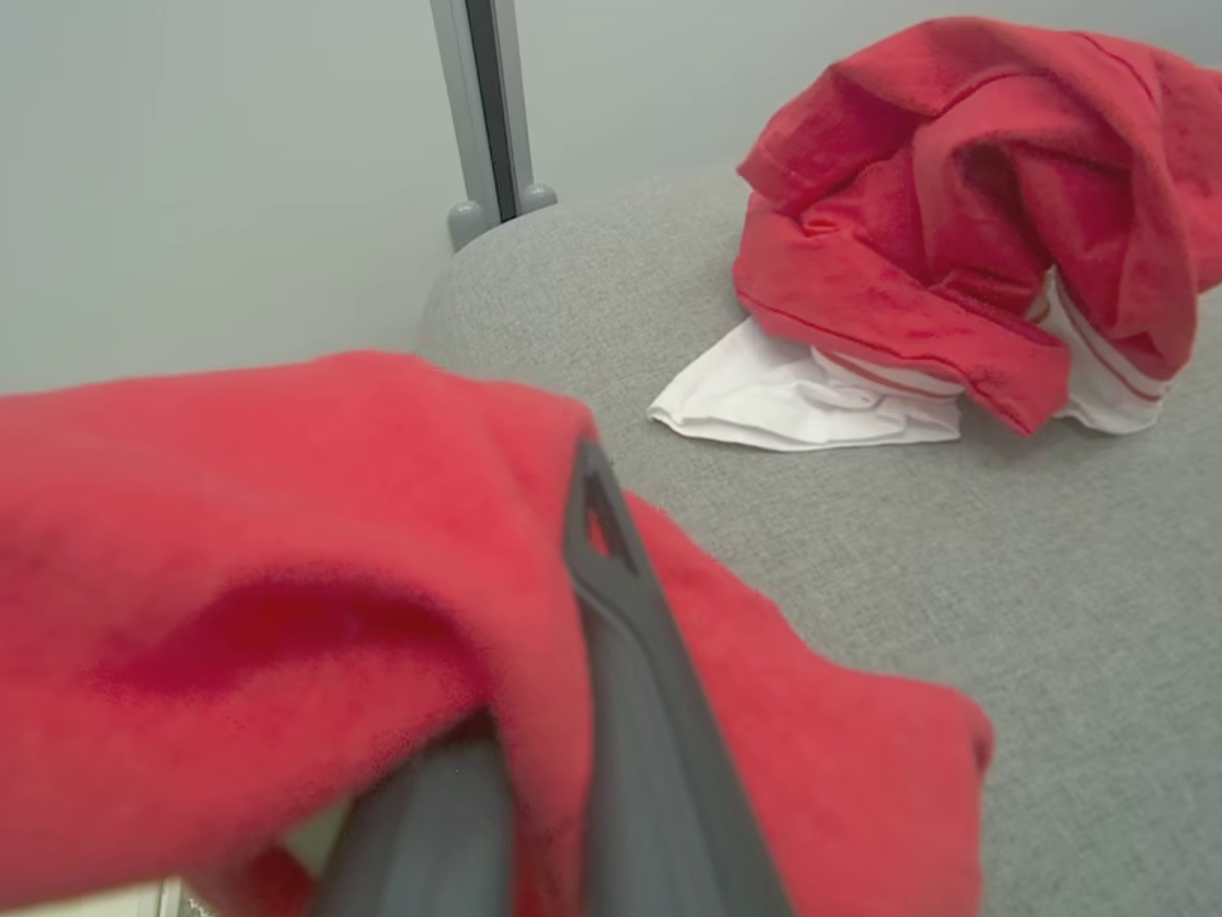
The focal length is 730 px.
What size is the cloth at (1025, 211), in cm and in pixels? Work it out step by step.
Actual span ~ 16.1 cm
Edge pixels: (775, 115), (1214, 284)
Apparent span = sqrt((1214 - 775)**2 + (284 - 115)**2) = 470 px
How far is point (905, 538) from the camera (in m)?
0.235
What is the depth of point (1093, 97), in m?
0.201
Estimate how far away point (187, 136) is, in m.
0.659
